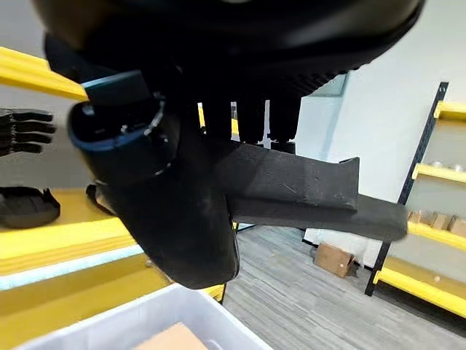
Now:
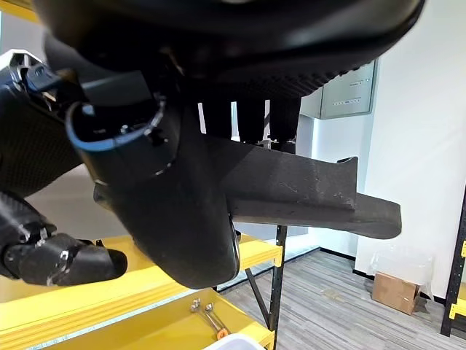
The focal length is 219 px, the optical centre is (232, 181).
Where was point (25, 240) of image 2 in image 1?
out of view
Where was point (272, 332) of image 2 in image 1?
[221, 286]
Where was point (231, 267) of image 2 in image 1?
on the gripper
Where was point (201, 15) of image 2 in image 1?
on the gripper
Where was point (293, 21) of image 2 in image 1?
on the gripper
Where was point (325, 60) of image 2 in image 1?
on the gripper
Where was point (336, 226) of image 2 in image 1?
on the gripper
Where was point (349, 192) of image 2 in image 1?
on the gripper
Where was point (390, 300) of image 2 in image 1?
[328, 265]
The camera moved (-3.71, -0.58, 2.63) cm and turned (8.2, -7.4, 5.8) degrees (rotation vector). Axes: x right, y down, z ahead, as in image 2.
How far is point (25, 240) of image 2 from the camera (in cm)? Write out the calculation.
In image 1: out of view, so can't triangulate
Estimated depth ≈ 12.8 cm
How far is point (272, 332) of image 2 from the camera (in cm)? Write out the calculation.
In image 1: (221, 286)
Lens distortion: small
Corrected for the turn = (221, 286) rotated by (-8.2, 7.4, -5.8) degrees = (263, 328)
Disparity in x = 263 − 272 = -9 px, too small to triangulate
Estimated depth ≈ 88.8 cm
